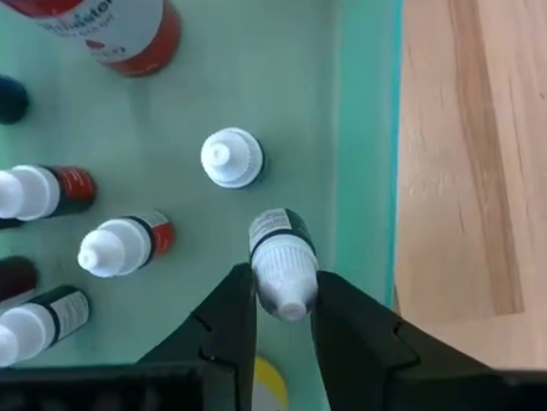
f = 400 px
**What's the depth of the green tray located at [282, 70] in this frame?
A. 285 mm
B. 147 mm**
B

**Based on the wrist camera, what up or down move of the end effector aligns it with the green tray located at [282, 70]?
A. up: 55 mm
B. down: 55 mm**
A

